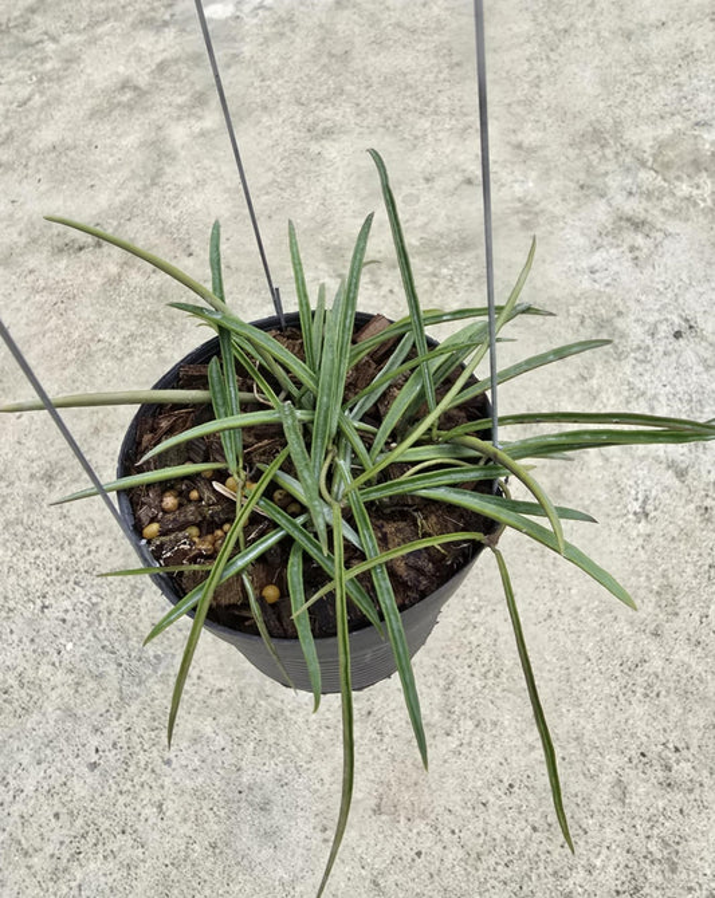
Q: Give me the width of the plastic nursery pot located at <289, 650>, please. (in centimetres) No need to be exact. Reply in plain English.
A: From the image, the width of the plastic nursery pot located at <289, 650> is estimated at 15 centimeters.
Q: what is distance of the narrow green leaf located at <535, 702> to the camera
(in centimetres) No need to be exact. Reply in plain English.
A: Relative to the camera, the narrow green leaf located at <535, 702> sits at a depth of 46 centimeters.
